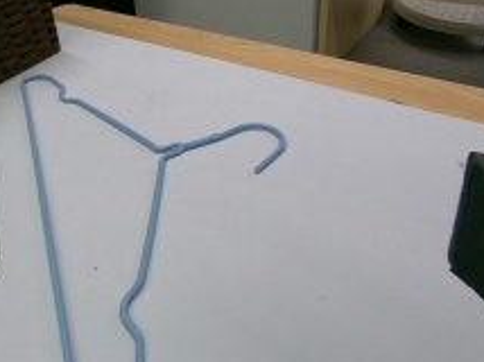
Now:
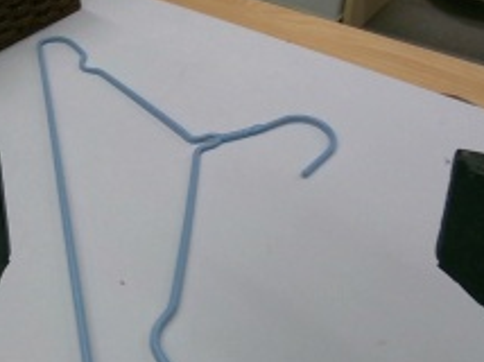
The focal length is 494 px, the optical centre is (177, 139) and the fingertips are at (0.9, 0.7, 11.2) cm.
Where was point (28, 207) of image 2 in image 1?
[12, 214]
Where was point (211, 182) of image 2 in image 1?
[175, 182]
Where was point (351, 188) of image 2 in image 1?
[298, 179]
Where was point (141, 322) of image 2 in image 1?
[112, 298]
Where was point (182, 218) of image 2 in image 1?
[149, 213]
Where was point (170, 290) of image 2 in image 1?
[138, 270]
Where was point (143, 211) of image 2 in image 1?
[115, 210]
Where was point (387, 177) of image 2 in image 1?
[331, 168]
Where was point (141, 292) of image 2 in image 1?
[112, 275]
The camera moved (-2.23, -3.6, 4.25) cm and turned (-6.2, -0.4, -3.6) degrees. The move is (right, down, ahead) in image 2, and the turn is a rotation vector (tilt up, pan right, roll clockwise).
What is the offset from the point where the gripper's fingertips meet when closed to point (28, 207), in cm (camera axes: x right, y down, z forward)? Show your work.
Match in image 1: (12, 214)
Lens distortion: small
Without the rotation = (12, 214) rotated by (6.2, 0.4, 3.6) degrees = (15, 150)
Disparity in y = 150 − 207 = -57 px
Pixels from centre = 150 − 139 = 11 px
Depth = (focal length × move down − pixels from centre × move ahead) / disparity = (494 × (-3.6) − 11 × 4.25) / (-57) = (-1778.4 − 46.75) / (-57) = -1825.15 / (-57) = 32.0 cm
Right of the camera = (x − centre x) × depth / focal length = (28 − 177) × 32.0 / 494 = -9.7 cm
Down from the camera = (y − centre y) × depth / focal length = (207 − 139) × 32.0 / 494 = 4.4 cm
Offset = (right, down, depth) − fingertips = (-9.7, 4.4, 32.0) − (0.9, 0.7, 11.2) = (-10.6, 3.7, 20.8) cm
Is that point where the fingertips would close? no
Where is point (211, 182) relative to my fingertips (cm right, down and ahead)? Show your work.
Match in image 1: (175, 182)
Lens distortion: small
Without the rotation = (175, 182) rotated by (6.2, 0.4, 3.6) degrees = (177, 128)
Disparity in y = 128 − 182 = -54 px
Pixels from centre = 128 − 139 = -11 px
Depth = (focal length × move down − pixels from centre × move ahead) / disparity = (494 × (-3.6) − (-11) × 4.25) / (-54) = (-1778.4 − (-46.75)) / (-54) = -1731.65 / (-54) = 32.1 cm
Right of the camera = (x − centre x) × depth / focal length = (211 − 177) × 32.1 / 494 = 2.2 cm
Down from the camera = (y − centre y) × depth / focal length = (182 − 139) × 32.1 / 494 = 2.8 cm
Offset = (right, down, depth) − fingertips = (2.2, 2.8, 32.1) − (0.9, 0.7, 11.2) = (1.3, 2.1, 20.9) cm
Is that point where the fingertips would close? no
